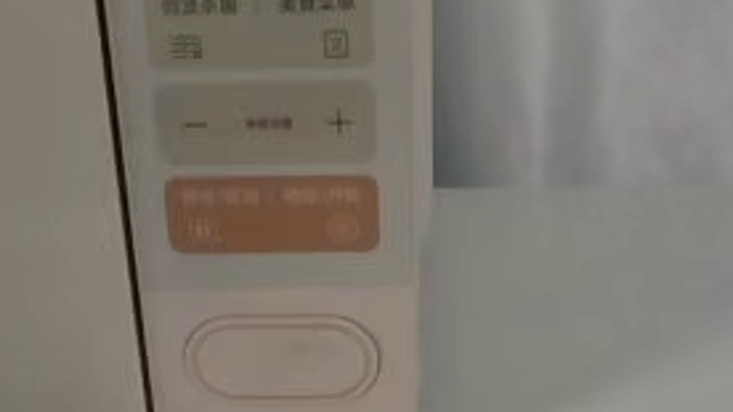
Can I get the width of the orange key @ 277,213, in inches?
Best guess: 0.9 inches.

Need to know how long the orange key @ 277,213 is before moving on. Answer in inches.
I make the orange key @ 277,213 about 2.3 inches.

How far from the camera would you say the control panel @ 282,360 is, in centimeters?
Its depth is about 30.7 centimeters.

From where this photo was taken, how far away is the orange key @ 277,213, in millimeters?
Approximately 287 millimeters.

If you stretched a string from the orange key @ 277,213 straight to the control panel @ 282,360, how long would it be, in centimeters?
They're about 4.7 centimeters apart.

